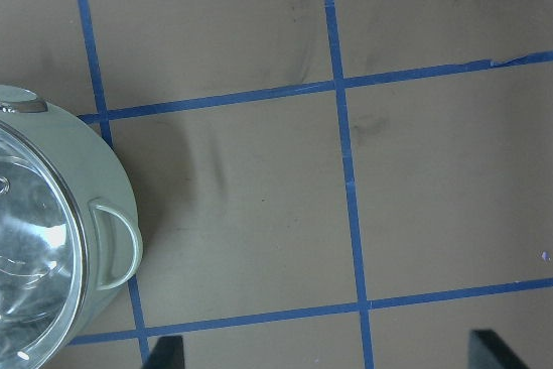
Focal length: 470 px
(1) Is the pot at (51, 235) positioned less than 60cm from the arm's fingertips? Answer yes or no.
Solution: Yes
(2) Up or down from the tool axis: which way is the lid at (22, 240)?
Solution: down
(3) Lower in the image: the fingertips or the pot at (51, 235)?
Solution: The fingertips
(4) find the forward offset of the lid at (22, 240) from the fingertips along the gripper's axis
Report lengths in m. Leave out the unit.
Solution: 0.282
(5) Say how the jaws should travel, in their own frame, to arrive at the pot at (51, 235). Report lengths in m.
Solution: 0.239 left, 0.031 down, 0.284 forward
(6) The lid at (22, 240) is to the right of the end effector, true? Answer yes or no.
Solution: No
